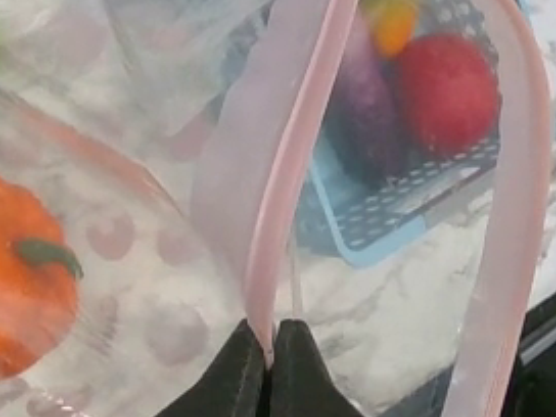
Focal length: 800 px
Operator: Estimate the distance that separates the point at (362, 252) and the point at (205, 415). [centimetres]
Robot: 34.9 cm.
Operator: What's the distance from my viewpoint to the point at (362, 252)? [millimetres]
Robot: 440 mm.
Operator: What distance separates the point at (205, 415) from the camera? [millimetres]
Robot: 95 mm.
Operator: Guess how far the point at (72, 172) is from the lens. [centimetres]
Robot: 39.4 cm.
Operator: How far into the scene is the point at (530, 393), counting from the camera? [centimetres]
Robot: 61.7 cm.
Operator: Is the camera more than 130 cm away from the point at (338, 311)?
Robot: No.
